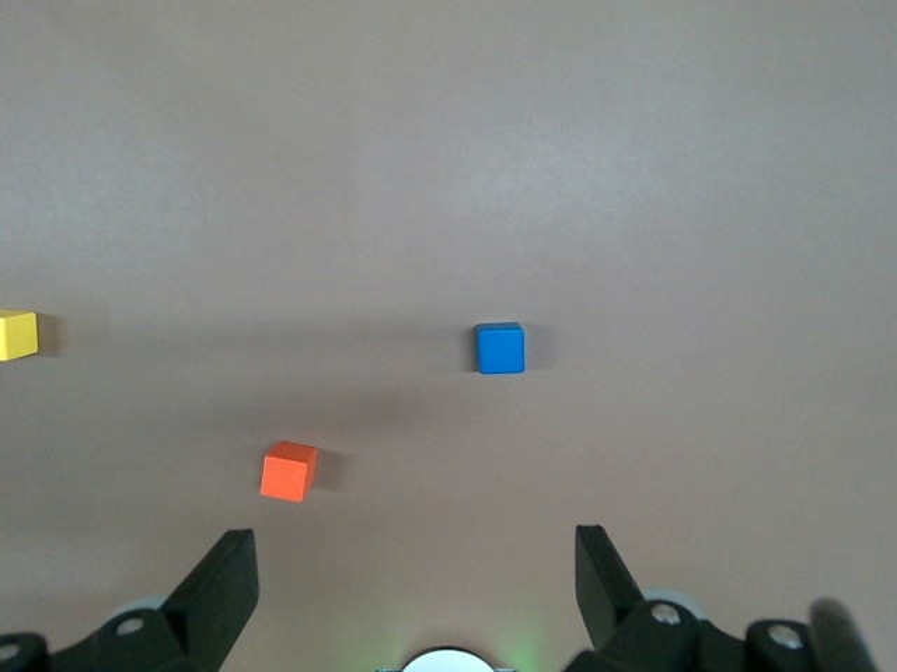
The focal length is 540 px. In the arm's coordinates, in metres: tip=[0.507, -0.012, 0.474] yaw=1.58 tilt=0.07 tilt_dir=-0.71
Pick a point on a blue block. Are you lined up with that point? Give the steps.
Blue block: pixel (502, 339)
Spot straight below the gripper: (457, 320)
Gap right in the picture ≈ 0.049 m
Gap up in the picture ≈ -0.014 m
Picture right, in the arm's axes = (cos(yaw), sin(yaw)) = (cos(1.58), sin(1.58)) = (-0.009, 1.000)
Picture up, in the arm's axes = (-sin(yaw), cos(yaw)) = (-1.000, -0.009)
Move = gap right × picture right + gap up × picture up = 0.049 × (-0.009, 1.000) + (-0.014) × (-1.000, -0.009) = (0.014, 0.049) m
Goal = tip + move = (0.507, -0.012) + (0.014, 0.049) = (0.521, 0.037) m
Distance to move = √(0.014² + 0.049²) = 0.051 m
Lined up (within 0.02 m)? 0.051 ≥ 0.02, so no
